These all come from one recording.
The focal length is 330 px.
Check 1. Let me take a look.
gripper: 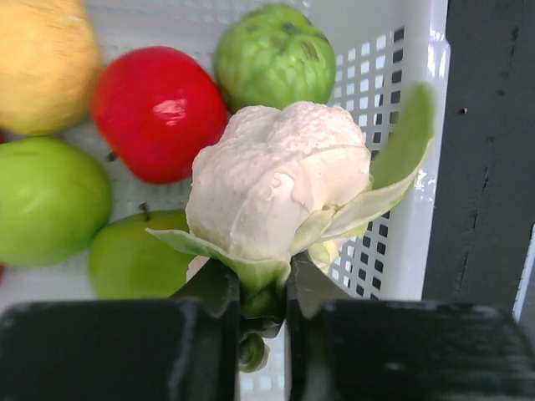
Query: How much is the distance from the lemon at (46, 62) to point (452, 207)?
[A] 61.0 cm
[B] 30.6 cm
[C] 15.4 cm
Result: B
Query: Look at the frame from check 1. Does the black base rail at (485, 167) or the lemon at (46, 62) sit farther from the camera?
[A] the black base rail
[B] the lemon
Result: A
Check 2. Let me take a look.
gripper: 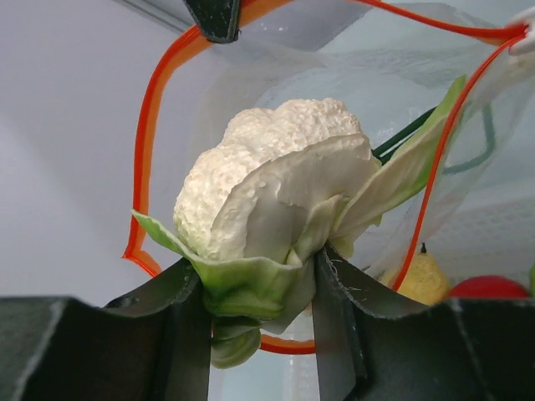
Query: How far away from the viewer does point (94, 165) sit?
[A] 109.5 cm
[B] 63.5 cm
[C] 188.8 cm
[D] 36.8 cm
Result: B
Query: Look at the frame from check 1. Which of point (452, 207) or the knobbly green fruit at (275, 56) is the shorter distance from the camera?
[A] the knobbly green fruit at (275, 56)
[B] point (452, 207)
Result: A
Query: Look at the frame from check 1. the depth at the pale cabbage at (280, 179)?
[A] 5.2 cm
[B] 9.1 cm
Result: B
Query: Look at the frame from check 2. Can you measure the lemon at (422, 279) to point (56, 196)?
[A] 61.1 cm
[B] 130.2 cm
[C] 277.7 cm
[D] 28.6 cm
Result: A
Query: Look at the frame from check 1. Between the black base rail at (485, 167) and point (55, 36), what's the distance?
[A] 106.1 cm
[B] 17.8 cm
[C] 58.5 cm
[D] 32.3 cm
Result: D
